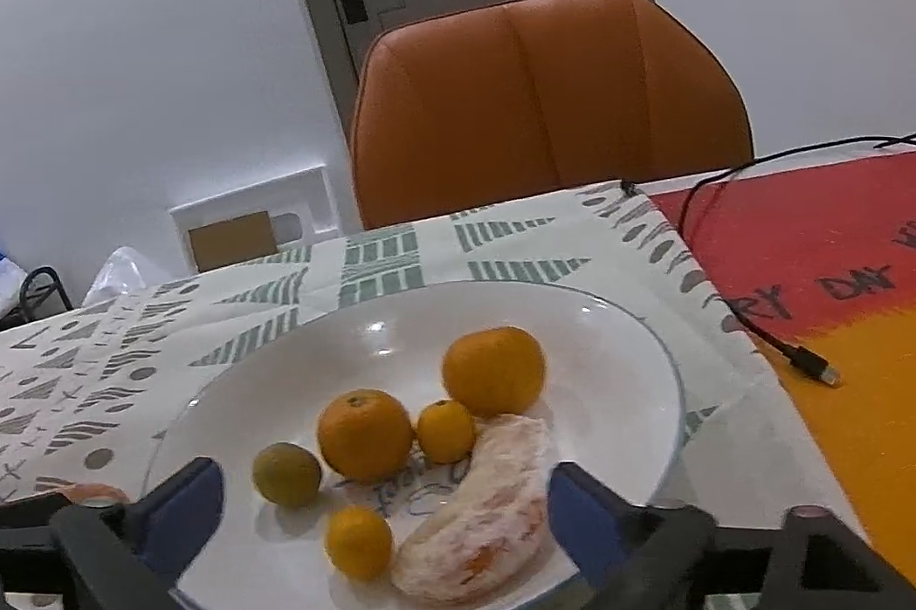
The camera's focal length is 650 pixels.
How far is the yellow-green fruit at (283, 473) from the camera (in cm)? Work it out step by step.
Physical size: about 2.8 cm
Edges: (253, 462), (318, 486)
Size in the image = sqrt((318 - 253)^2 + (486 - 462)^2) = 69 px
Depth = focal length * physical size / size in the image = 650 * 2.8 / 69 = 26.4 cm
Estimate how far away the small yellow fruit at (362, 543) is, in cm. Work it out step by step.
Physical size: about 2.2 cm
Edges: (325, 543), (392, 543)
Size in the image = 392 - 325 = 67 px
Depth = focal length * physical size / size in the image = 650 * 2.2 / 67 = 21.3 cm
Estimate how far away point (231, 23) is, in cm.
156.6
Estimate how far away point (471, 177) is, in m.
0.732
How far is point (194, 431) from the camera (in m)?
0.275
